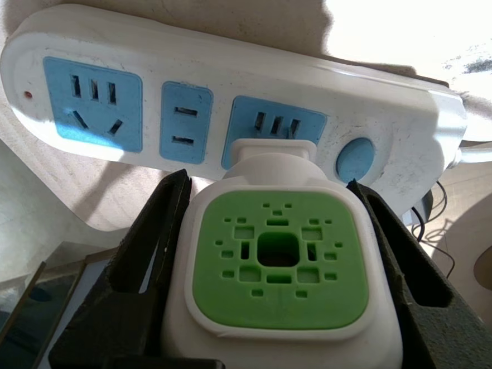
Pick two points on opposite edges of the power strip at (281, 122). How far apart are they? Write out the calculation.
Real span ~ 18.7 cm
Opposite edges: (0, 62), (453, 159)
Span in pixels = sqrt((453 - 0)**2 + (159 - 62)**2) = 463 px
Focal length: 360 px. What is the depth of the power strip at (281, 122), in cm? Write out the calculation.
Depth = focal length * real span / span in pixels = 360 * 18.7 / 463 = 14.5 cm
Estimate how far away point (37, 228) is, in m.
1.541
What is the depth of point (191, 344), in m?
0.070
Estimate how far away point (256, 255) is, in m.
0.080
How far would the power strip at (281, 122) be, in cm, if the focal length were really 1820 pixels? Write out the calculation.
Depth = focal length * real span / span in pixels = 1820 * 18.7 / 463 = 73.5 cm
